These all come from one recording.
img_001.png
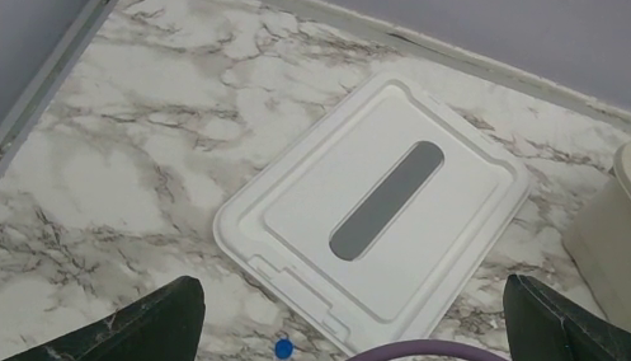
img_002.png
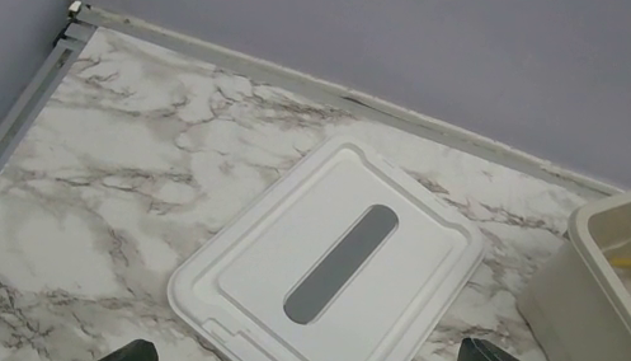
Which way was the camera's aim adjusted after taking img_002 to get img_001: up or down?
down
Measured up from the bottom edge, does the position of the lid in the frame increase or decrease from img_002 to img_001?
increase
